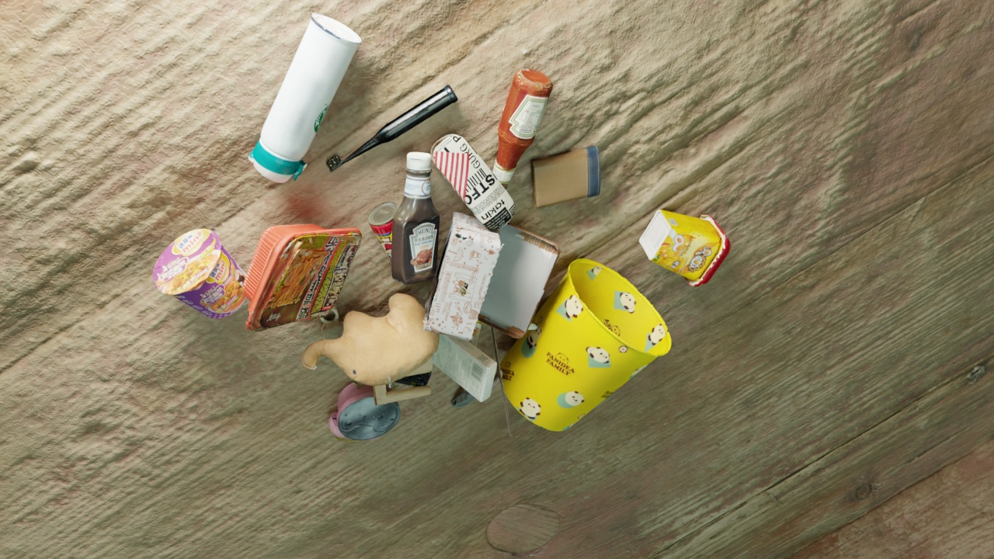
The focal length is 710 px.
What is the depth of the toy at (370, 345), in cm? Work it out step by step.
Opposite edges: (302, 361), (424, 313)
True size ≈ 21.6 cm
Size in pixels = √((424 - 302)² + (361 - 313)²) = 131 px
Depth = focal length · true size / size in pixels = 710 · 21.6 / 131 = 117.1 cm
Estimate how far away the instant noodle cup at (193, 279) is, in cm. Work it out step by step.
Opposite edges: (152, 273), (245, 273)
True size ≈ 13.5 cm
Size in pixels = 245 - 152 = 93 px
Depth = focal length · true size / size in pixels = 710 · 13.5 / 93 = 103.1 cm
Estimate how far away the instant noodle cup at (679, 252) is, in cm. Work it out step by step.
Opposite edges: (650, 220), (721, 264)
True size ≈ 15.2 cm
Size in pixels = √((721 - 650)² + (264 - 220)²) = 84 px
Depth = focal length · true size / size in pixels = 710 · 15.2 / 84 = 128.5 cm
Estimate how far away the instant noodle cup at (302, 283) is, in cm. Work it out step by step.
Opposite edges: (247, 271), (348, 270)
True size ≈ 15.0 cm
Size in pixels = √((348 - 247)² + (271 - 270)²) = 101 px
Depth = focal length · true size / size in pixels = 710 · 15.0 / 101 = 105.4 cm
